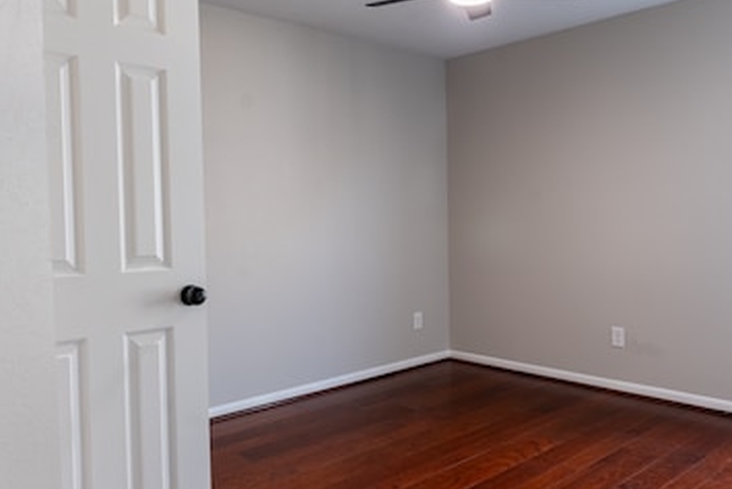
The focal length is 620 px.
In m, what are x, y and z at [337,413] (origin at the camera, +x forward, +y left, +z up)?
(3.80, 0.16, -1.02)

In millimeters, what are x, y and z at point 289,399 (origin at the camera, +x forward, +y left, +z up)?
(4137, 488, -1015)

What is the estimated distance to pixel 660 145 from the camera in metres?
3.75

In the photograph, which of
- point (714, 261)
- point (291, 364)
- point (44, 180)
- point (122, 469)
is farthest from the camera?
point (291, 364)

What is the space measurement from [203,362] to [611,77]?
3.22m

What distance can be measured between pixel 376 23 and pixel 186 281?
106 inches

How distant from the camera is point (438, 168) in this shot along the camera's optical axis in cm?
505

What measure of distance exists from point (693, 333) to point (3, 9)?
12.5ft

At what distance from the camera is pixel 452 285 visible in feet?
16.8

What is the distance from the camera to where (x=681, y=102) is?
3.64 metres

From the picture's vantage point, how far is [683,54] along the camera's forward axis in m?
3.62

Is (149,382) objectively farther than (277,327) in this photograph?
No

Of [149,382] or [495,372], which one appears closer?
[149,382]

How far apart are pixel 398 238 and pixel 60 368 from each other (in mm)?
3249

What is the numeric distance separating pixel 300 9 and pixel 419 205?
5.85 ft

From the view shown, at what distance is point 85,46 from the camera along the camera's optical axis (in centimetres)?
181

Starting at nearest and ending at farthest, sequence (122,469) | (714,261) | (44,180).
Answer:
(44,180), (122,469), (714,261)

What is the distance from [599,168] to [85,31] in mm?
3271

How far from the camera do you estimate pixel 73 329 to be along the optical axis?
1.80 metres

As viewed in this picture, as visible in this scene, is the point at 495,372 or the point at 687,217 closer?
the point at 687,217

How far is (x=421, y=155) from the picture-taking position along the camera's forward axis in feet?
16.2

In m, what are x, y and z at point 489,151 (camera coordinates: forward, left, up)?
(4.77, -0.97, 0.72)

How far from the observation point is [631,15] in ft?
12.6
